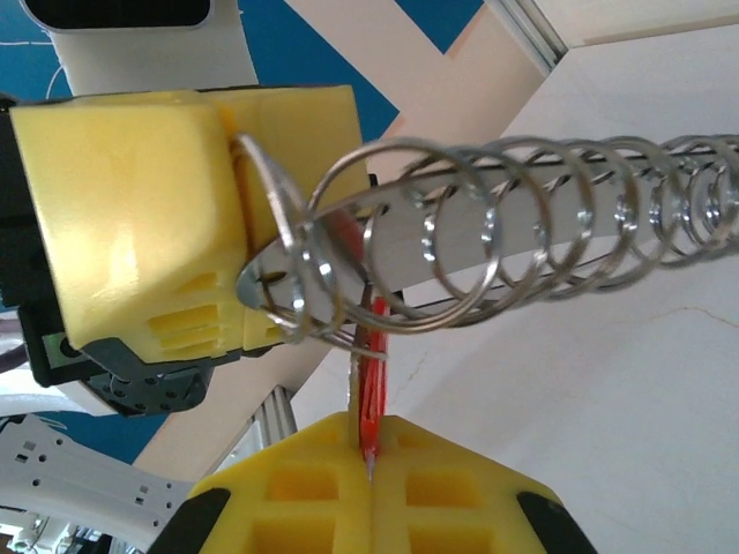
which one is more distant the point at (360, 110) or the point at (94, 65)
I think the point at (360, 110).
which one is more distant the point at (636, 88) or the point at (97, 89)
I think the point at (636, 88).
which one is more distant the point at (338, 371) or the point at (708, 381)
I think the point at (338, 371).
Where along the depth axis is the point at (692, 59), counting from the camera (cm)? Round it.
About 48 centimeters.
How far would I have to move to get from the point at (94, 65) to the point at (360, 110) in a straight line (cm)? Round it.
I'd say 61 centimeters.
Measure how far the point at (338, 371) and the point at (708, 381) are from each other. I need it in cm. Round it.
That's roughly 47 centimeters.
